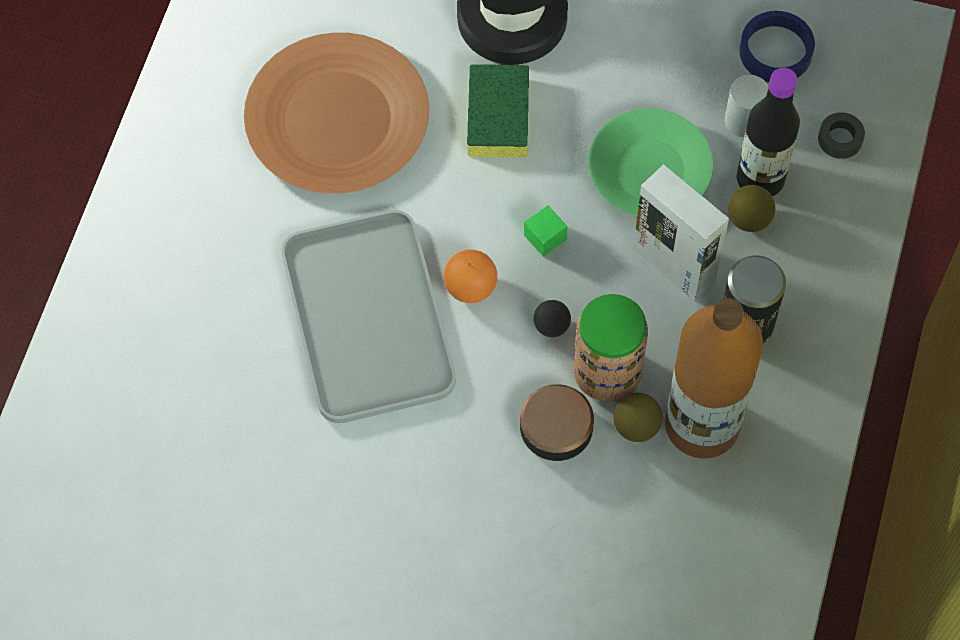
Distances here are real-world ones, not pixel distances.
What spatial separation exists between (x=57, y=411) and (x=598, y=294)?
654 millimetres

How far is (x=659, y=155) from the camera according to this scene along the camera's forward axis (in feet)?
8.40

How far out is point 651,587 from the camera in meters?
2.34

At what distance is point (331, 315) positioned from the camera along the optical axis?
97.54 inches

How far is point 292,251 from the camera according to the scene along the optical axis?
251.4 centimetres

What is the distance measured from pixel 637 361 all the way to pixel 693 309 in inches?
6.44

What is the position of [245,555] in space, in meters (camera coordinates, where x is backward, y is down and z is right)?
(-2.358, 0.267, -0.266)

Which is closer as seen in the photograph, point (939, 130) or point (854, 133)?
point (854, 133)

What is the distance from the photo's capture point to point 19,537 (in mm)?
2370

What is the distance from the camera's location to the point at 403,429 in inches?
95.25

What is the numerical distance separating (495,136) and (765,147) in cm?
33.5

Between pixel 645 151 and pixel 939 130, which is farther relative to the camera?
pixel 939 130

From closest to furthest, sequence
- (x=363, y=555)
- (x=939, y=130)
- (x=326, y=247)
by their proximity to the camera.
(x=363, y=555) → (x=326, y=247) → (x=939, y=130)

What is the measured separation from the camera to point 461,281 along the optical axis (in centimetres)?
243.8

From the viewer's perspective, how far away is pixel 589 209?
2536 millimetres

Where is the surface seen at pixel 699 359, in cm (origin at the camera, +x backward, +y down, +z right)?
(-218.4, 4.2, 23.1)

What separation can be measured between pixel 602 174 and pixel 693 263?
200mm
